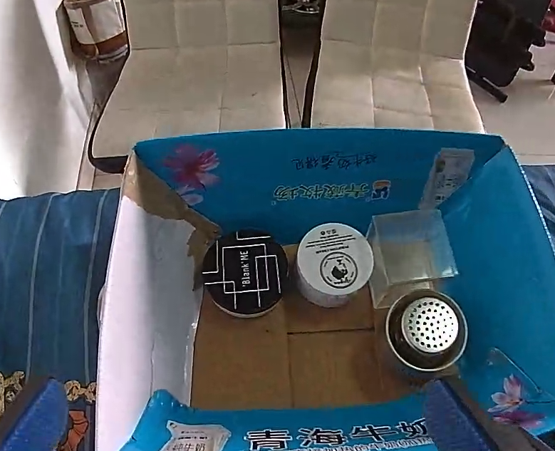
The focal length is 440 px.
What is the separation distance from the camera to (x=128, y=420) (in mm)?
252

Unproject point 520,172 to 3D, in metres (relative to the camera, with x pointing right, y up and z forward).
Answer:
(0.201, 0.045, 0.317)

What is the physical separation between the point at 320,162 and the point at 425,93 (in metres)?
0.70

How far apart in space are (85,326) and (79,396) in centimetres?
6.3

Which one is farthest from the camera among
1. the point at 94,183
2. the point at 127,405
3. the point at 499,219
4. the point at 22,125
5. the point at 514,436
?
the point at 94,183

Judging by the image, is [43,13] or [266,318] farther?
[43,13]

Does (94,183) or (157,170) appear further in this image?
(94,183)

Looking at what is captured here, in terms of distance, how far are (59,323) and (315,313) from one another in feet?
0.75

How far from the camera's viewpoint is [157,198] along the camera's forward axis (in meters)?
0.34

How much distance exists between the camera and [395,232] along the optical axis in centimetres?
35.6

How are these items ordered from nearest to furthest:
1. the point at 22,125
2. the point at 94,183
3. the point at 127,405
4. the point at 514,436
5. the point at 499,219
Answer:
1. the point at 514,436
2. the point at 127,405
3. the point at 499,219
4. the point at 22,125
5. the point at 94,183

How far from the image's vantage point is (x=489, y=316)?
1.060ft

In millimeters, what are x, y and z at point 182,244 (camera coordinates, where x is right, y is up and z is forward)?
(-81, -16, 365)

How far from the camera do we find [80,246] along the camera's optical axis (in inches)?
15.21

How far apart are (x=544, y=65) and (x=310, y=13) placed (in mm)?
1087

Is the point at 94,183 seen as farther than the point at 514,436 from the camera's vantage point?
Yes

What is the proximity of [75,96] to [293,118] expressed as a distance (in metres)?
0.72

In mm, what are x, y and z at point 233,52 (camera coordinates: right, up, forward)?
(-103, 426, 1001)

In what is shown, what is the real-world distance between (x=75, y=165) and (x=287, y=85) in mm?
673

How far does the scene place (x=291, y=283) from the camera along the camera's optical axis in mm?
380

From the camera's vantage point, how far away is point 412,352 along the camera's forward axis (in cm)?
30.0

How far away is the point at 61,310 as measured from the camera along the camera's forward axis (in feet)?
1.16

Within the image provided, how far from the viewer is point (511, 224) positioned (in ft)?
1.05
